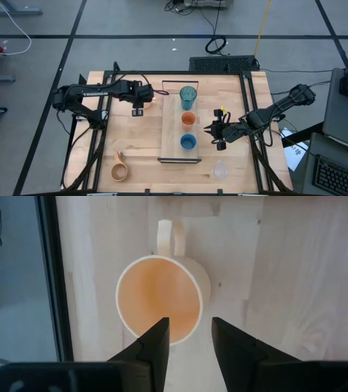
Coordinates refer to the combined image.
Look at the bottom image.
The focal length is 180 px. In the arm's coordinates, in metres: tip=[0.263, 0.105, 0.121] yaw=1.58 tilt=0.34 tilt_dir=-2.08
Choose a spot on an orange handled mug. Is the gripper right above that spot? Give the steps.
Orange handled mug: pixel (162, 296)
Where the gripper would land: (203, 307)
Error right in the image ≈ -0.072 m
Error up in the image ≈ -0.009 m, after correcting for the viewing angle (in raw pixels, the point is above the landing spot)
Image right, in the arm's axes = (cos(yaw), sin(yaw)) = (cos(1.58), sin(1.58)) = (-0.009, 1.000)
Image up, in the arm's axes = (-sin(yaw), cos(yaw)) = (-1.000, -0.009)
Move = error right × image right + error up × image up = -0.072 × (-0.009, 1.000) + (-0.009) × (-1.000, -0.009) = (0.010, -0.072) m
Target = tip + move = (0.263, 0.105) + (0.010, -0.072) = (0.273, 0.033) m
Length of the move = √(0.010² + (-0.072)²) = 0.073 m
Lined up (within 0.02 m)? 0.073 ≥ 0.02, so no
